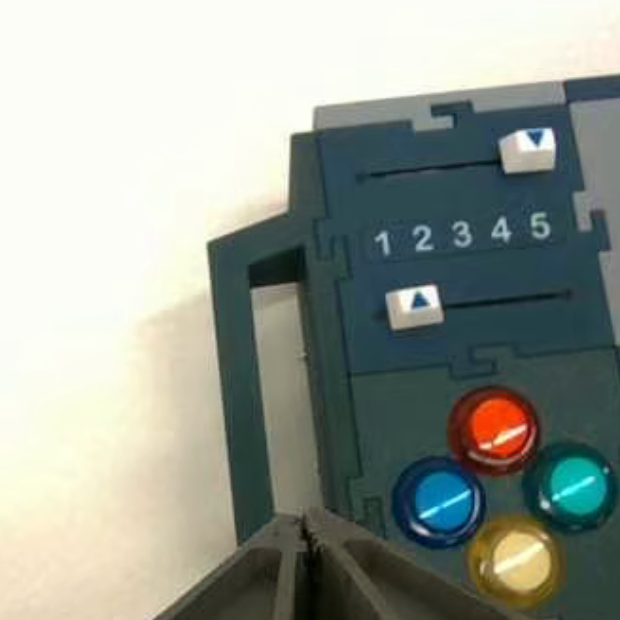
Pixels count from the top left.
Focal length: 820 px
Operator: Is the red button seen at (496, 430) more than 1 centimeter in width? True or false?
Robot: true
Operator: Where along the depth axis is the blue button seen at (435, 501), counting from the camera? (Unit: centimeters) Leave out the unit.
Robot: 28
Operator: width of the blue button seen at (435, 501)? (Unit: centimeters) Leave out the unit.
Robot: 3
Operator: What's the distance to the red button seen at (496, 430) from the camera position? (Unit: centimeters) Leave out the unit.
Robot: 29
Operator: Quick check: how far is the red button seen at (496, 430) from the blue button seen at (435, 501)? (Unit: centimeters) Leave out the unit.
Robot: 3
